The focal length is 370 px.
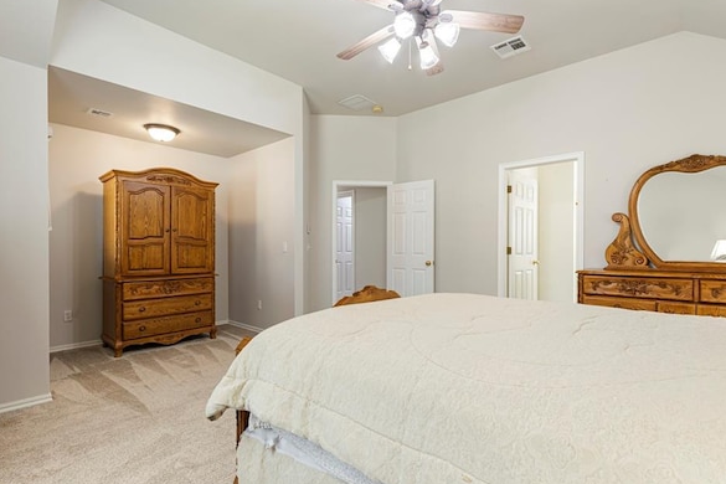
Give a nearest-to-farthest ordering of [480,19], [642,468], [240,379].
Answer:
1. [642,468]
2. [240,379]
3. [480,19]

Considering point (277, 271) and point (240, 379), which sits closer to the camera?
point (240, 379)

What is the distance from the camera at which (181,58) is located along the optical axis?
10.5 ft

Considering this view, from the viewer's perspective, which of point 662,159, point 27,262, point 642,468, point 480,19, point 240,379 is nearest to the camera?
point 642,468

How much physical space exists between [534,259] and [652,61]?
7.62 feet

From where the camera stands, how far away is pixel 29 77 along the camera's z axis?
8.33 ft

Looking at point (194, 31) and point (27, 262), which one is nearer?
point (27, 262)

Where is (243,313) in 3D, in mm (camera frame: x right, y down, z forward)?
(-1581, 954, 4939)

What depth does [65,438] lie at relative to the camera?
6.85ft

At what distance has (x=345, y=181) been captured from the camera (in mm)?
4923

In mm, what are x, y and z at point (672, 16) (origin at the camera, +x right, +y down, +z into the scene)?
(2313, -1683, 2725)

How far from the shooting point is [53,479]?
5.66ft

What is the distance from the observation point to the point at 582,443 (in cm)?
60

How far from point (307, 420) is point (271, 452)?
0.98 ft

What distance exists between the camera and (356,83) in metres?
3.97

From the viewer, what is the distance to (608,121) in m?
3.31

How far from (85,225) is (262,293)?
6.62 feet

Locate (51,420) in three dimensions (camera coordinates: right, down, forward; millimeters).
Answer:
(-1926, 1105, 2317)

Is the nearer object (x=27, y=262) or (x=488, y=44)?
(x=27, y=262)

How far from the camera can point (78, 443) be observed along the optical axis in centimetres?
203

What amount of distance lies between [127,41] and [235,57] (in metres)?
0.91

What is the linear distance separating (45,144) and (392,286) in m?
3.73

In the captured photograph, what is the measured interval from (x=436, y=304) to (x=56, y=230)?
13.6 ft
